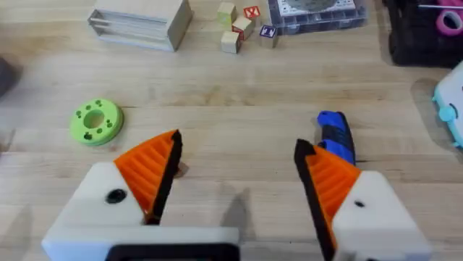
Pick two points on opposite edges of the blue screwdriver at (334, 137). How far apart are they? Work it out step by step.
Physical size ≈ 4.5 cm
Endpoints: (320, 138), (351, 137)
Size in pixels = √((351 - 320)² + (138 - 137)²) = 31 px
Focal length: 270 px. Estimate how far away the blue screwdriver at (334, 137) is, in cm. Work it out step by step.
Depth = focal length · physical size / size in pixels = 270 · 4.5 / 31 = 39.2 cm
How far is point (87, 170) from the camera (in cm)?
44.8
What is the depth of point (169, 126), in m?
0.47
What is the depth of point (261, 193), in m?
0.41
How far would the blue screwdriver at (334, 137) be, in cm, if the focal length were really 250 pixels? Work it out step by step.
Depth = focal length · physical size / size in pixels = 250 · 4.5 / 31 = 36.3 cm
